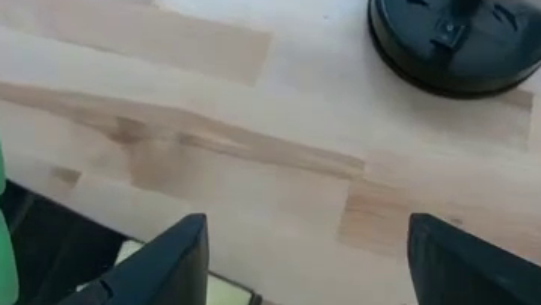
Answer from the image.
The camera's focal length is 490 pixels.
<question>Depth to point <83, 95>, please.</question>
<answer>0.345m.</answer>
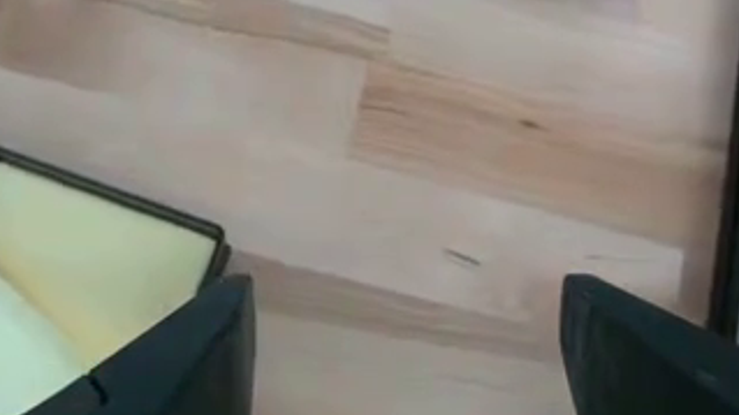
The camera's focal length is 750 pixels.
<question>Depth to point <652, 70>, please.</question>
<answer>0.314m.</answer>
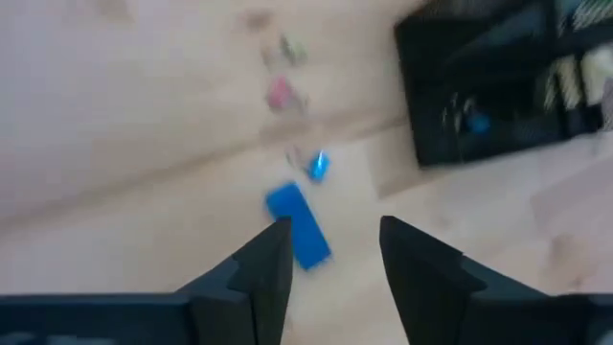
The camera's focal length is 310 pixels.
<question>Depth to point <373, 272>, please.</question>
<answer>0.205m.</answer>
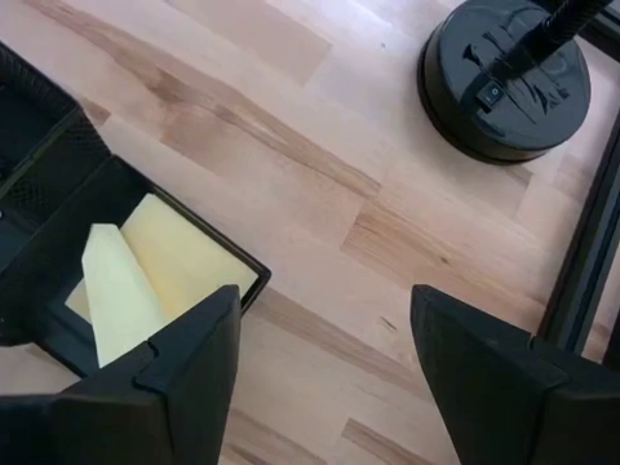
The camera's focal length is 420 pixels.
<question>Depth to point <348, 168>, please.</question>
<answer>0.294m.</answer>
